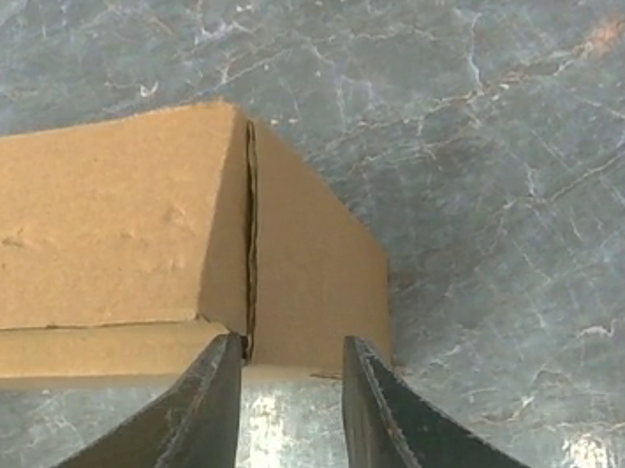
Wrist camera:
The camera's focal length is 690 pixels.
- pixel (558, 37) depth estimate: 33.9 cm
- dist pixel (558, 37) to pixel (426, 14): 6.7 cm
- camera range to pixel (382, 419): 9.5 cm
